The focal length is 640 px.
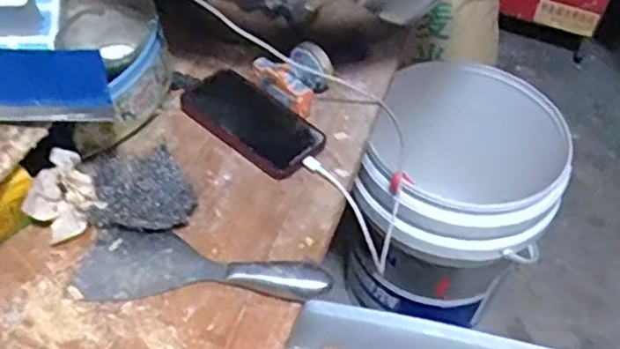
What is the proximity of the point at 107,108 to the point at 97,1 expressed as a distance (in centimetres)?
25.6

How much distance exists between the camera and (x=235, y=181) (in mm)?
641

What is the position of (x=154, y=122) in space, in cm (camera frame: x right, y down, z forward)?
(-16.9, -5.6, 70.0)

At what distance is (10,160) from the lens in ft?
1.75

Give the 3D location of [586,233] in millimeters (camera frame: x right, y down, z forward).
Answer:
(585, 124, 1366)

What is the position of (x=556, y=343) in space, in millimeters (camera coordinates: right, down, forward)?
(460, 315, 1204)

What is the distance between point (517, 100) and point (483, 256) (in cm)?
26.7

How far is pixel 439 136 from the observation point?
109.7 centimetres

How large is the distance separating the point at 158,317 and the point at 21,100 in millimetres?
232

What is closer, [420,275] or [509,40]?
[420,275]

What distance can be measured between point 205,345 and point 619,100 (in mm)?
1566

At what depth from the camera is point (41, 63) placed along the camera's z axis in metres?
0.63

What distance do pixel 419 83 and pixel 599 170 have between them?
70.4 centimetres

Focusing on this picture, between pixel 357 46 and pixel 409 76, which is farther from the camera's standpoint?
pixel 409 76

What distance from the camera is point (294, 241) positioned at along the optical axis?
23.64 inches

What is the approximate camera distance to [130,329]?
0.53m

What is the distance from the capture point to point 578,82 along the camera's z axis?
176.4 centimetres

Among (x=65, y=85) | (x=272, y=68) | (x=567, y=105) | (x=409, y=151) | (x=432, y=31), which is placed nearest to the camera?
(x=65, y=85)

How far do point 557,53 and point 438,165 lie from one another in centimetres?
89.5

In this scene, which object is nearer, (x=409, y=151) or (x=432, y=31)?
(x=409, y=151)

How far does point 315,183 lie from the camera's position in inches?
25.55

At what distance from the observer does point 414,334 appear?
0.69 meters

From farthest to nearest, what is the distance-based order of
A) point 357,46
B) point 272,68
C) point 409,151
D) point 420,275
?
point 409,151 → point 420,275 → point 357,46 → point 272,68
